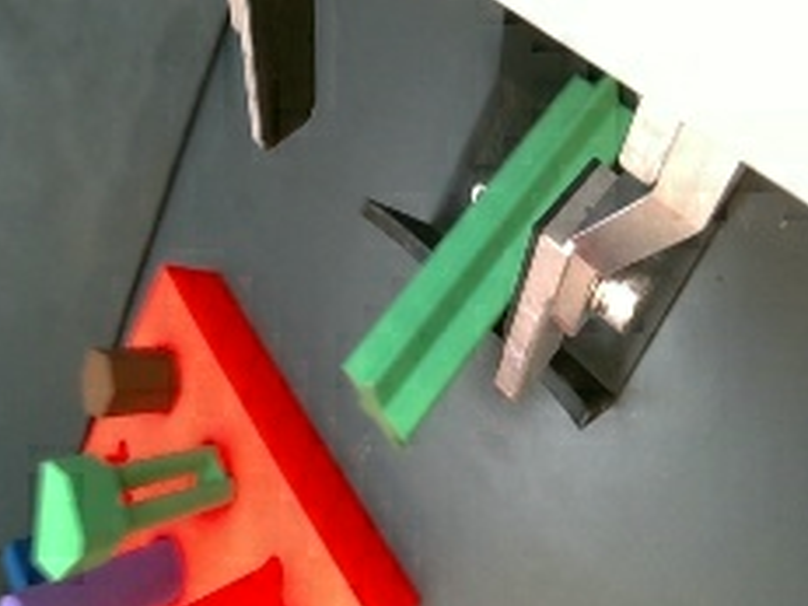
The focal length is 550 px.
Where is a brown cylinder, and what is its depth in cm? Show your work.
Pixel: (113, 380)
Edge pixels: (82, 381), (176, 381)
Apparent size = 176 - 82 = 94 px
Real size ≈ 5.6 cm
Depth = focal length * real size / apparent size = 550 * 5.6 / 94 = 32.8 cm
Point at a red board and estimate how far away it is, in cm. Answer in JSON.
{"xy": [295, 593], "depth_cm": 30.7}
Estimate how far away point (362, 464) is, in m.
0.342
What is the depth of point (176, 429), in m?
0.362
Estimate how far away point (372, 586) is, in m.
0.301
